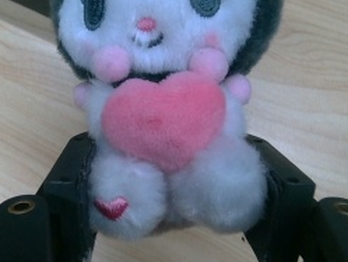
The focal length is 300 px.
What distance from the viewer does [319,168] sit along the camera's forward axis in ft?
0.637

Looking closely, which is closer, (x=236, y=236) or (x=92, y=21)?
(x=92, y=21)

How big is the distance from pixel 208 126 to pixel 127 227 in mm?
28

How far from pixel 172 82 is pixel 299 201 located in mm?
42

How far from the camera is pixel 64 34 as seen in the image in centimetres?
7.4

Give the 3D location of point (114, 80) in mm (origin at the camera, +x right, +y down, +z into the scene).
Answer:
(-14, -12, 69)

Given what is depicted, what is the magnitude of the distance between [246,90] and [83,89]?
0.145 feet

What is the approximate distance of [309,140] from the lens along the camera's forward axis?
198 mm

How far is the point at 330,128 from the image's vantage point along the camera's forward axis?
0.662ft

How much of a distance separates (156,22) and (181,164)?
0.032m

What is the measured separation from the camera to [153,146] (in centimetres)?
6.2

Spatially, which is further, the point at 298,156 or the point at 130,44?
the point at 298,156

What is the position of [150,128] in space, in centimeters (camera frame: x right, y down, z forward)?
(-0.5, -0.1, 6.1)

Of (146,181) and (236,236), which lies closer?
(146,181)

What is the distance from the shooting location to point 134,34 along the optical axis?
69 mm

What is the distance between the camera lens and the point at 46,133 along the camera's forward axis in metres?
0.173

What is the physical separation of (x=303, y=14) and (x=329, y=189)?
11.7 centimetres

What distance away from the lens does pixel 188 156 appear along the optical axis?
0.208ft

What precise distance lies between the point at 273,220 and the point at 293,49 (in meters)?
0.163

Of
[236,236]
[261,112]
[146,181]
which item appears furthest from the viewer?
[261,112]

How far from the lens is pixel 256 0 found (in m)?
0.072

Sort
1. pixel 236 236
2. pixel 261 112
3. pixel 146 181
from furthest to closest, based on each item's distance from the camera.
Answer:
pixel 261 112, pixel 236 236, pixel 146 181

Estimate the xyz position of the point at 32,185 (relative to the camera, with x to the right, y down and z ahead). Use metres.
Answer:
(-0.081, 0.031, 0.165)
